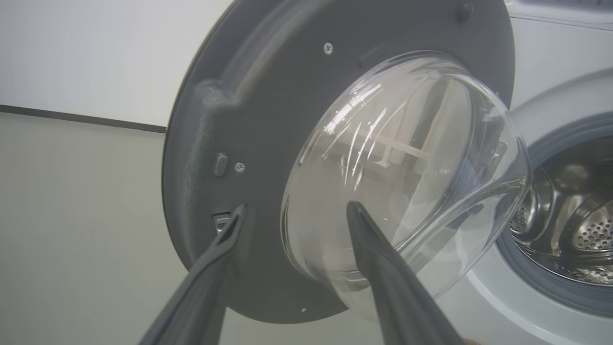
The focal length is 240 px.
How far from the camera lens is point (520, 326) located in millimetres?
422

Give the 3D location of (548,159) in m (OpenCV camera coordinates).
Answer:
(0.383, -0.013, 0.360)

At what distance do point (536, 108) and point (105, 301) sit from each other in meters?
0.90

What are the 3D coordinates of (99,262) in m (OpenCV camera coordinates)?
(-0.485, 0.224, 0.540)

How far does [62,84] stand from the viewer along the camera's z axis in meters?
0.66

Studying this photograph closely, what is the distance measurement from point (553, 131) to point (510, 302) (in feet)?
1.08

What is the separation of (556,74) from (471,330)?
505 mm

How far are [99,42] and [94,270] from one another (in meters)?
0.60

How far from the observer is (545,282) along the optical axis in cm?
40.1

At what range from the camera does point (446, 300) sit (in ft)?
1.64

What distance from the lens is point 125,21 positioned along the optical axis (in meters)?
0.64

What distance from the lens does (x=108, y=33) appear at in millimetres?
632

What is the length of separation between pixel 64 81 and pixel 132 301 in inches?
25.62

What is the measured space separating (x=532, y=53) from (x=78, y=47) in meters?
1.03

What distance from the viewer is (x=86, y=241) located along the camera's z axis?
0.56 metres

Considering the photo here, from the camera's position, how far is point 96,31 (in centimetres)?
62.6

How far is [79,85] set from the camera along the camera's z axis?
0.67 m

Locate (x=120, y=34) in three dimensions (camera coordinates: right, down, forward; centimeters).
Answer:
(-51.9, -37.1, 63.8)
